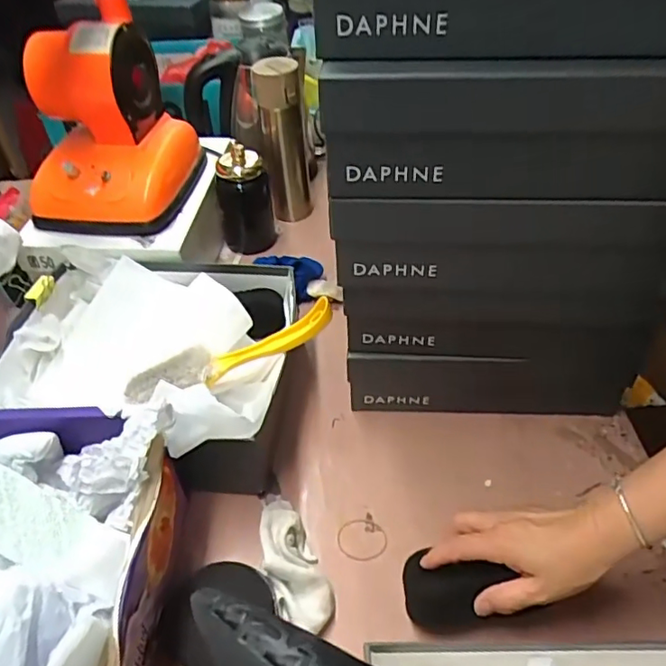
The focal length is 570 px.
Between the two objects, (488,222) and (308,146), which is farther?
(308,146)

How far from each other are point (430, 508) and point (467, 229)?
0.934 feet

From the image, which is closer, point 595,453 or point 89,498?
point 89,498

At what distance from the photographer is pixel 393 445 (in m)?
0.626

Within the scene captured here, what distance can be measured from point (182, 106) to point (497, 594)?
82.9cm

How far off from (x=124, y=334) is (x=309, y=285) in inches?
9.78

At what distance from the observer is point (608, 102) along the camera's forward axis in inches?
14.79

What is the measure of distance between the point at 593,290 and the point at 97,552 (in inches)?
17.30

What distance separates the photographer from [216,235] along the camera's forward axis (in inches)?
32.54

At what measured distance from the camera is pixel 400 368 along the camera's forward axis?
1.983 feet

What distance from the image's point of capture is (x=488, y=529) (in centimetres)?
46.9

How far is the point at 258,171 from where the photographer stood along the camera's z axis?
78.6 cm

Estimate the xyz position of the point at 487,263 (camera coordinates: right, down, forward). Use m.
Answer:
(0.131, -0.058, 0.486)

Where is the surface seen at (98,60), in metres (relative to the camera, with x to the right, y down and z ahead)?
(-0.262, -0.304, 0.642)

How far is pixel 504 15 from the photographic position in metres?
0.330

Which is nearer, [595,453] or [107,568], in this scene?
[107,568]

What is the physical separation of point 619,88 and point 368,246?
20.7 centimetres

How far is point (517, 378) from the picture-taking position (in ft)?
1.966

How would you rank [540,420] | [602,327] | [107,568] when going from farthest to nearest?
1. [540,420]
2. [602,327]
3. [107,568]

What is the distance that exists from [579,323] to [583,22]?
0.859 feet

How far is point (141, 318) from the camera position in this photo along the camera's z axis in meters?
0.731

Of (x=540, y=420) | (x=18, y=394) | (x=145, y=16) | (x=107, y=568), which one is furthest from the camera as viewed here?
(x=145, y=16)

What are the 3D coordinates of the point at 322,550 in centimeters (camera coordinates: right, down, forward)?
(-1.0, 20.4, 54.1)
